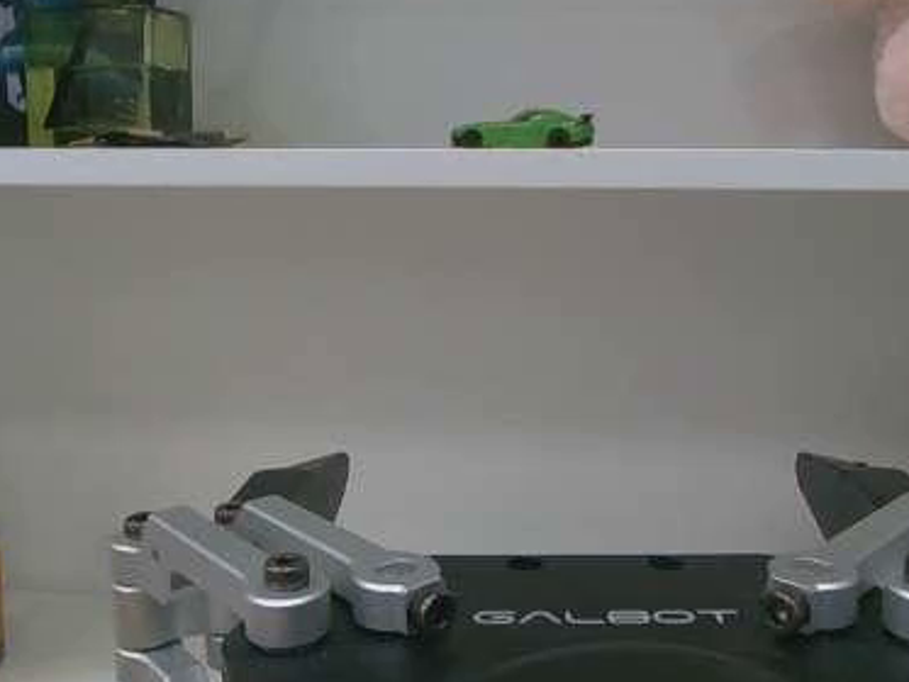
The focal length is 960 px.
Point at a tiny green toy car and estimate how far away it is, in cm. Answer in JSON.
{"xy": [527, 127], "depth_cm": 53.8}
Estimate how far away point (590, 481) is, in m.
0.703
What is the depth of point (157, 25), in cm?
58.4
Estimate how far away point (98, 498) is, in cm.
74.8
